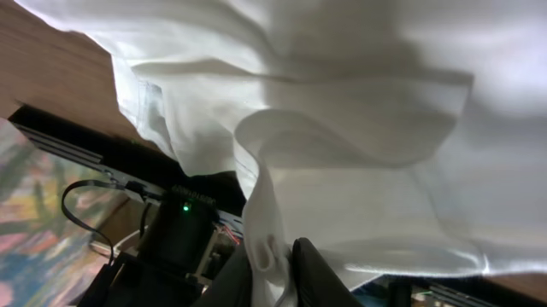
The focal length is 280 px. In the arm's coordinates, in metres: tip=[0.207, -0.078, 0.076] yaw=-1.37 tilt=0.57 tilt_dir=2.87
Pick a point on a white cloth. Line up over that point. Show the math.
White cloth: pixel (365, 102)
Spot straight below the gripper: (323, 84)
Error right in the image ~ 0.023 m
Error up in the image ~ -0.006 m
Image right, in the arm's axes = (cos(yaw), sin(yaw)) = (cos(-1.37), sin(-1.37)) = (0.199, -0.980)
Image up, in the arm's axes = (-sin(yaw), cos(yaw)) = (0.980, 0.199)
Move = error right * image right + error up * image up = 0.023 * (0.199, -0.980) + (-0.006) * (0.980, 0.199) = (-0.001, -0.024) m
New position = tip + move = (0.207, -0.078) + (-0.001, -0.024) = (0.206, -0.102) m
Distance to move = sqrt((-0.001)**2 + (-0.024)**2) = 0.024 m
Already lined up (within 0.02 m)? 0.024 >= 0.02, so no
